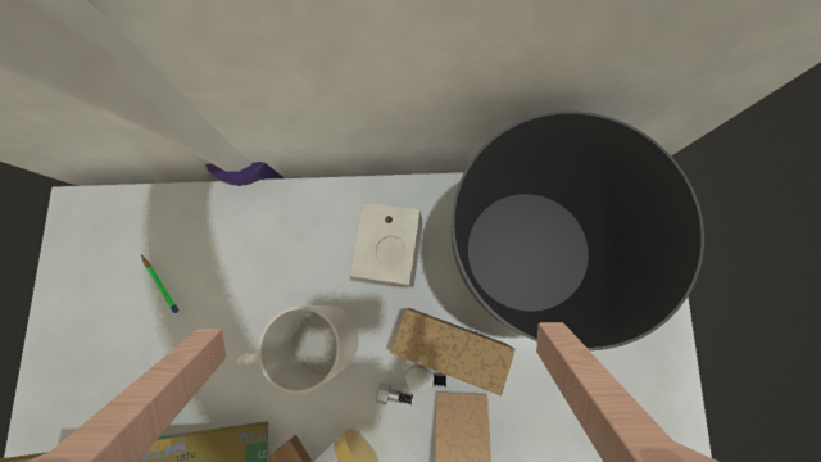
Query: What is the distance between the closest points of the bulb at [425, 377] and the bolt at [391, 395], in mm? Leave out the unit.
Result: 5
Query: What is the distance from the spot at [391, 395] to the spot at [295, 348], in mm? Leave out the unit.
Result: 124
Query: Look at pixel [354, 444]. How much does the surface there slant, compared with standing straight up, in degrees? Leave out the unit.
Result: 1
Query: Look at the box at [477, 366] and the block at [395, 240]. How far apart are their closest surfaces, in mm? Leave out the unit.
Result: 24
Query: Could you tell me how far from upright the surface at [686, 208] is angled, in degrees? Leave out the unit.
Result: 1
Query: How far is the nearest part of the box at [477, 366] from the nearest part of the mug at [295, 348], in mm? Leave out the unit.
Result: 44
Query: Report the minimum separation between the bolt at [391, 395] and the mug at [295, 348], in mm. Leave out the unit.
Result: 41
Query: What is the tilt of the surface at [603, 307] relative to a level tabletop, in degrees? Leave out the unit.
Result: 80
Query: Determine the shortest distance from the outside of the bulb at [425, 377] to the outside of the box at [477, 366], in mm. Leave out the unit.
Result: 7
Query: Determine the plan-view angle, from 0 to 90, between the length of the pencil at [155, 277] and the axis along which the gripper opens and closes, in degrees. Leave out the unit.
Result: 53
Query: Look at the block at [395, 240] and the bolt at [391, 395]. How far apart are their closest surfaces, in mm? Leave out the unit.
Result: 108
